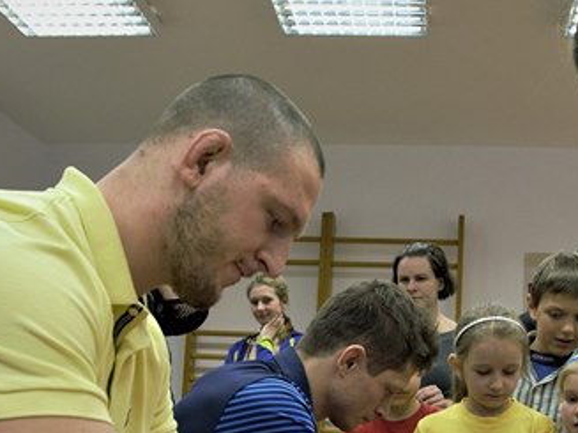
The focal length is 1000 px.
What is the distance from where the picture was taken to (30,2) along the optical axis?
5385mm

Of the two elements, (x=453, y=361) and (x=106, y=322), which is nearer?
(x=106, y=322)

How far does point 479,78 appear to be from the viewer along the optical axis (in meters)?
5.95

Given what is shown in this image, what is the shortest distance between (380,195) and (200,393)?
5.58m

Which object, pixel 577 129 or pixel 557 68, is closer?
pixel 557 68

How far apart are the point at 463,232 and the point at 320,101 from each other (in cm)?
143

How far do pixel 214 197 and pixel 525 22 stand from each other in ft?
14.1

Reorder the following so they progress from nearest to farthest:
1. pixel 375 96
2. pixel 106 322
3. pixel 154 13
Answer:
pixel 106 322 < pixel 154 13 < pixel 375 96

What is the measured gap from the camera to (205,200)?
1188mm

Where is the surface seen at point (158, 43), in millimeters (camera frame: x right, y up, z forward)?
(-740, 988, 5836)

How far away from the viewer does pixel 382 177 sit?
7.37 meters

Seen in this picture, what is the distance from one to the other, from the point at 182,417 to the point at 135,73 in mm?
4757

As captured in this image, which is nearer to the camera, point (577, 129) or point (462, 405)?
point (462, 405)

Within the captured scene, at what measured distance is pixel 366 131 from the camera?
713 cm

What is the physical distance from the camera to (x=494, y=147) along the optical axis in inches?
283

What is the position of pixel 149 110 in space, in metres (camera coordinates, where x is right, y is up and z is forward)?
(-0.95, 0.73, 7.00)

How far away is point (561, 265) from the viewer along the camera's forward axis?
2989 millimetres

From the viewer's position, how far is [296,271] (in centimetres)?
733

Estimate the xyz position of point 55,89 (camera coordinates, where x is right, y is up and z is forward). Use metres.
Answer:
(-1.51, 0.83, 6.75)

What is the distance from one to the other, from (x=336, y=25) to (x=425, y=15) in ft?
1.73

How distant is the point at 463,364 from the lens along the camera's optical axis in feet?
9.11

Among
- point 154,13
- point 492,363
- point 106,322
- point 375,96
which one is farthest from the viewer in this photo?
point 375,96

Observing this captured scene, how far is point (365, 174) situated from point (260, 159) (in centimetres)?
619
